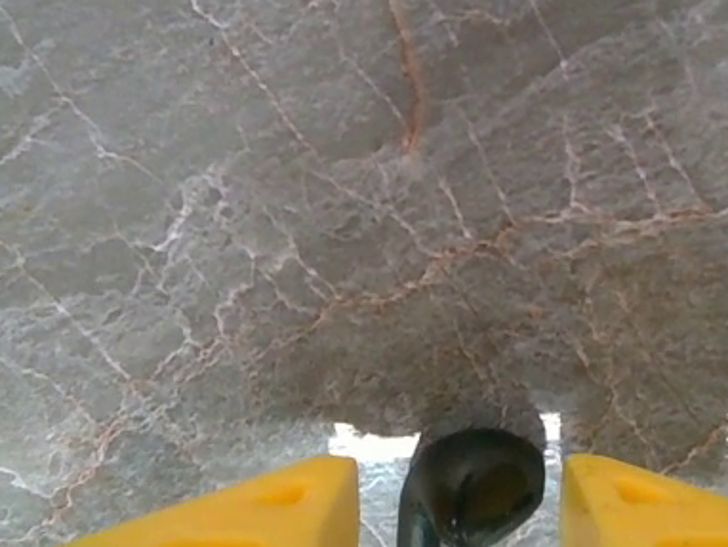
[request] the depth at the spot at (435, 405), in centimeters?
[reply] Approx. 10.2 cm
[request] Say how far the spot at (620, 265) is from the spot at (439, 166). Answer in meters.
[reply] Approx. 0.025 m
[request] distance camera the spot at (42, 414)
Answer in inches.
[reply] Approx. 4.7 in
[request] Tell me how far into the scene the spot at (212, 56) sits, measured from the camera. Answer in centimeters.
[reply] Approx. 9.2 cm
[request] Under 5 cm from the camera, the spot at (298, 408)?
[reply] No
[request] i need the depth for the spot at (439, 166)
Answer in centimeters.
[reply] Approx. 9.0 cm
